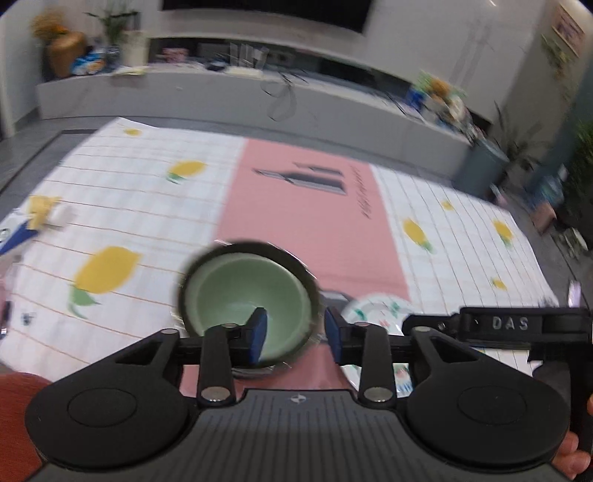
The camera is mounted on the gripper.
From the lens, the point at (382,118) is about 144 cm away.
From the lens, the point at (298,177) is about 53 cm away.
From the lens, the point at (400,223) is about 51 cm away.
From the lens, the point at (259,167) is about 52 cm away.
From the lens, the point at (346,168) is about 59 cm away.
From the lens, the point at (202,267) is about 23 cm away.
